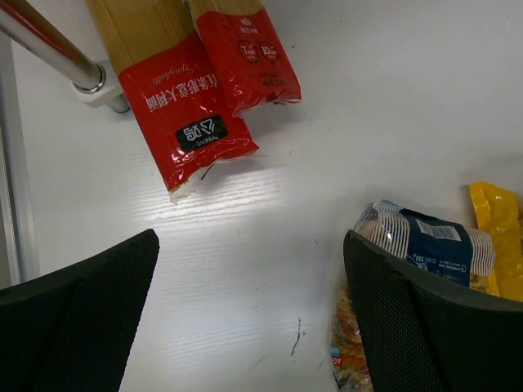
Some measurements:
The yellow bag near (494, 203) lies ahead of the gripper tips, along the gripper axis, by 13.0cm.
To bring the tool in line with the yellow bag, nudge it right.
